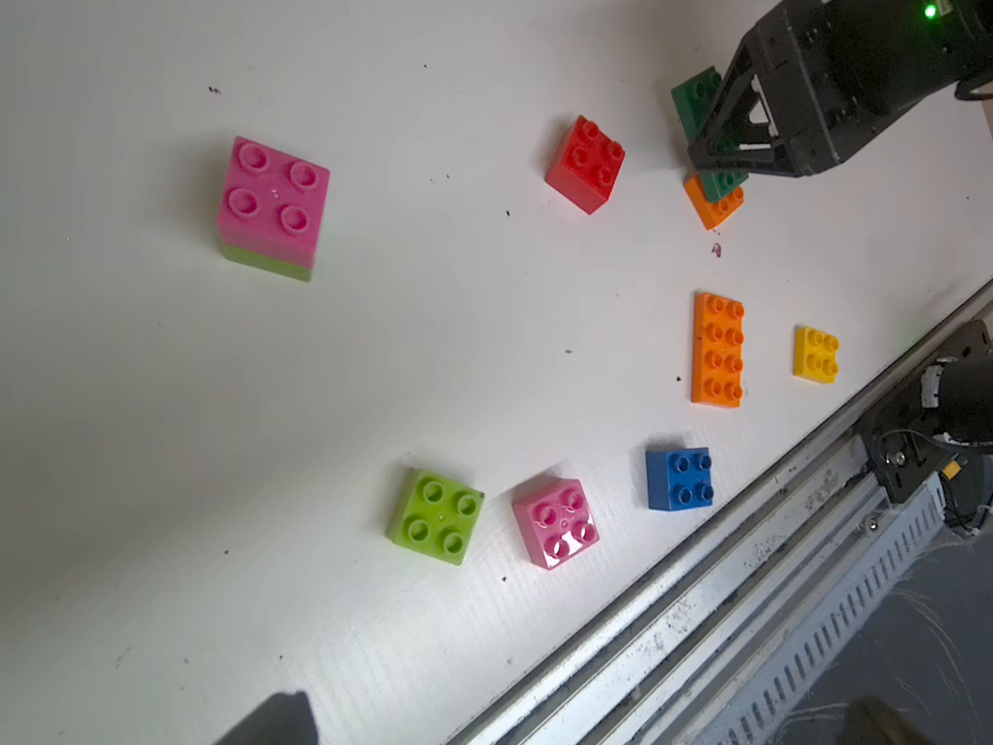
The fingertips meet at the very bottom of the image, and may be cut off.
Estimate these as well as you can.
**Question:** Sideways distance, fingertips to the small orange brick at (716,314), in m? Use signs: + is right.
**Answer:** 0.088

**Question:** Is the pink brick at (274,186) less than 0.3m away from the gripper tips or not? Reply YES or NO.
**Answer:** YES

